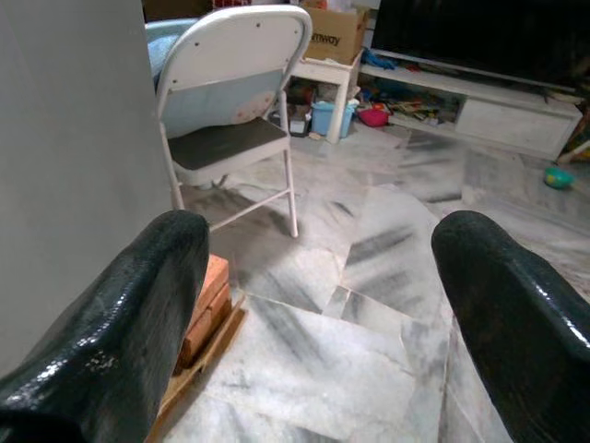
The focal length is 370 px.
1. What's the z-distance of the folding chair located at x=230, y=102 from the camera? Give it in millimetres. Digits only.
971
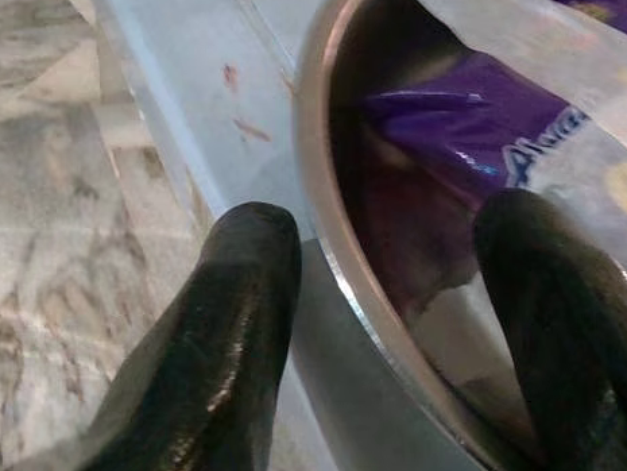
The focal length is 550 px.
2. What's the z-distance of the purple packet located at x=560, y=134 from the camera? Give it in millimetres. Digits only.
111
